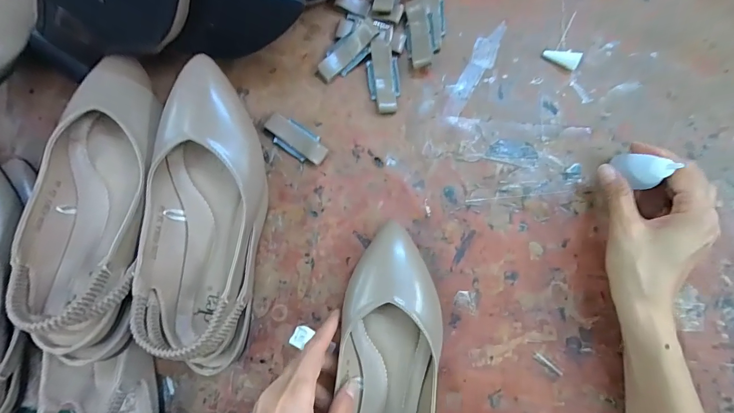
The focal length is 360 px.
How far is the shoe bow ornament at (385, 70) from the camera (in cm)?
34.3
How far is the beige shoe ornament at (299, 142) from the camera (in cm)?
34.6
